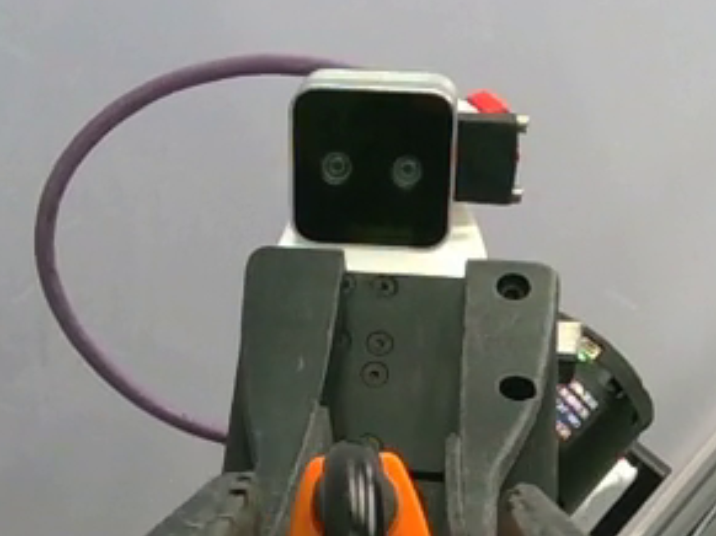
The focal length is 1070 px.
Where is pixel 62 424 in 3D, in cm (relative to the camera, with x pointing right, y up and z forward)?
(-19.9, -10.6, 71.8)

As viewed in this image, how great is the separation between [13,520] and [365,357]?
0.56 m

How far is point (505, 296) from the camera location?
0.819ft

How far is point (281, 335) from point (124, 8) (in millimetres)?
465

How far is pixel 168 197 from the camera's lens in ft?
2.25

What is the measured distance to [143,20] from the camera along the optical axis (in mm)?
657

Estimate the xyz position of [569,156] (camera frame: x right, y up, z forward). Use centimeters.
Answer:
(13.9, 7.2, 70.2)

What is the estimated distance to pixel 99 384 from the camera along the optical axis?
0.71 m

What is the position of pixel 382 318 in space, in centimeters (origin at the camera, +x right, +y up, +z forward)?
(0.6, -1.2, 25.3)

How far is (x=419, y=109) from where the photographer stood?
0.894ft

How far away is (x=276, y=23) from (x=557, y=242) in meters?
0.23

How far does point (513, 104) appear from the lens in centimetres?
68.9

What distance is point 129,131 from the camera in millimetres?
672

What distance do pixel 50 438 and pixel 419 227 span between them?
50.8cm

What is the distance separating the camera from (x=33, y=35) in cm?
65.5

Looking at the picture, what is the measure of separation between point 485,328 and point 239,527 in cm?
11.9

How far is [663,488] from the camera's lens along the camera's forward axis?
0.73 metres

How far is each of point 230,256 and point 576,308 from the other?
23.8 centimetres
